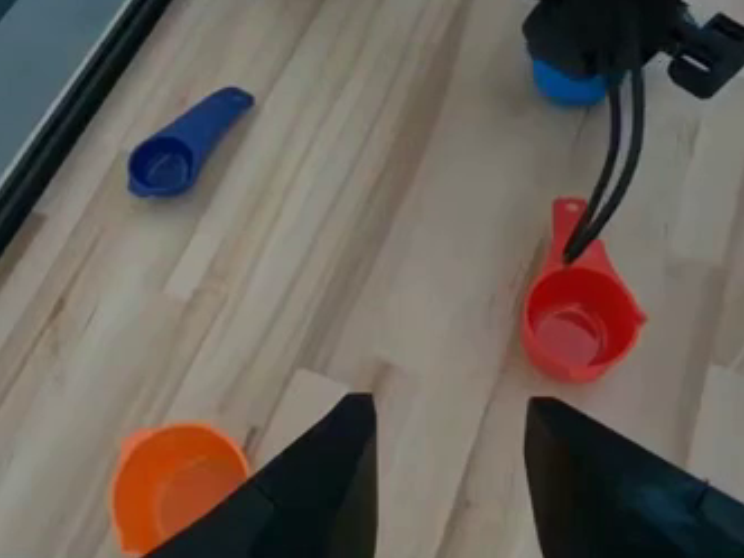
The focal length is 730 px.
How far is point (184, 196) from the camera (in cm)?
57.6
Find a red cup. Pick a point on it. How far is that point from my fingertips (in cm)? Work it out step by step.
Where the fingertips would meet: at (462, 436), depth ≈ 11.0 cm
Red cup: at (581, 321), depth ≈ 51.4 cm
Ahead = object depth - fingertip depth = 51.4 - 11.0 = 40.4 cm
Right of the fingertips ≈ 12.2 cm
Down from the fingertips ≈ -1.1 cm
Distance = √(ahead² + right² + down²) = √(40.4² + 12.2² + (-1.1)²) = 42.2 cm
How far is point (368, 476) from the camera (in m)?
0.088
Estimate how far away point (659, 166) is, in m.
0.584
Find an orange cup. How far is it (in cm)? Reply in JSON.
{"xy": [182, 469], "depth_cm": 46.9}
